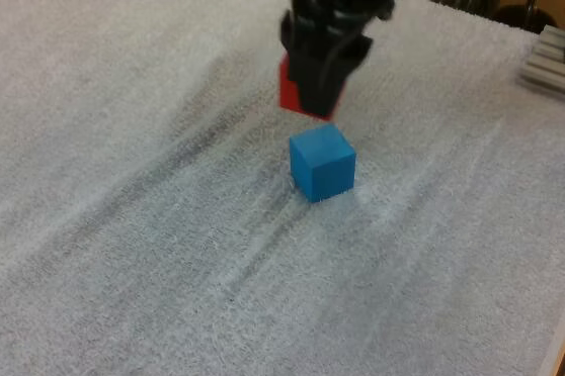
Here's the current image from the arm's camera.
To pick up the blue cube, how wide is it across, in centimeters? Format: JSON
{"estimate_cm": 5.3}
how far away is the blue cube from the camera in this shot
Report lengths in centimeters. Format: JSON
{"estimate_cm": 43.7}
